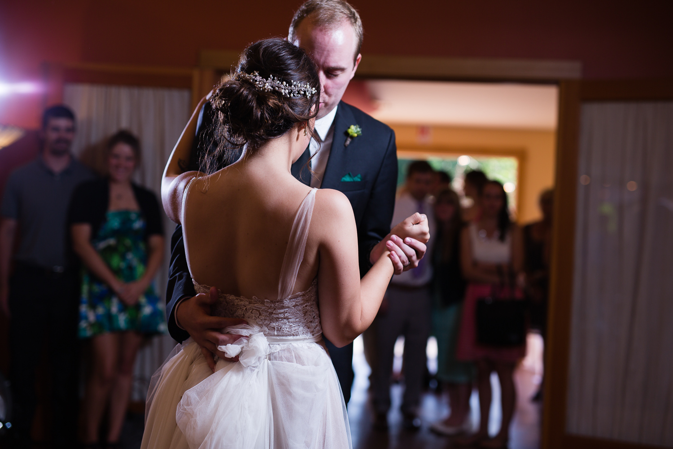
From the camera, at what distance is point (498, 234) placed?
3.79 m

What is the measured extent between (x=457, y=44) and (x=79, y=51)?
235 centimetres

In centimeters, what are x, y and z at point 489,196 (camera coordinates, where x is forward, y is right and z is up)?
(378, 109, 20)

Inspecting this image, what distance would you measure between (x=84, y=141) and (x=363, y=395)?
9.80ft

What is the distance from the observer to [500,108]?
771cm

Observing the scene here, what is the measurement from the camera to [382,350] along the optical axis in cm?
398

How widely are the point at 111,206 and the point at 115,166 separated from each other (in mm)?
242

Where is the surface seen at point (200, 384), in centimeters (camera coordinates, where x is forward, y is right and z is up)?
(112, -28, -33)

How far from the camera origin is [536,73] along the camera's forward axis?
3.25 metres

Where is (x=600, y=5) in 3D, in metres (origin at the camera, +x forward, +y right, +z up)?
(3.24, 1.61, 1.34)

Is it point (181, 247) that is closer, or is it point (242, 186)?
point (242, 186)

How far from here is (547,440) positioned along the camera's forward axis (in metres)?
3.33

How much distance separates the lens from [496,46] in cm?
327

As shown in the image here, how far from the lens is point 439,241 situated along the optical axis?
4137 millimetres

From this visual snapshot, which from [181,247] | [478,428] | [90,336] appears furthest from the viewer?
[478,428]

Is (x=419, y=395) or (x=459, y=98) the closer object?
(x=419, y=395)

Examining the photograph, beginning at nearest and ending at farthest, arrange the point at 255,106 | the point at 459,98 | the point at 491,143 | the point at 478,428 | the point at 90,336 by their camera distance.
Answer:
the point at 255,106, the point at 90,336, the point at 478,428, the point at 459,98, the point at 491,143

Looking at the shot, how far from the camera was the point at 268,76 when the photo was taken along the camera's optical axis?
1083 millimetres

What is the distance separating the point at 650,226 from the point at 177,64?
3.09 m

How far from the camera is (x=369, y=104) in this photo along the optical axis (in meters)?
7.37

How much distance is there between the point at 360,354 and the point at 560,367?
3348 mm

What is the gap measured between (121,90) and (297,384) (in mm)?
2828

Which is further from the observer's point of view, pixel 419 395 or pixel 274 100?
pixel 419 395
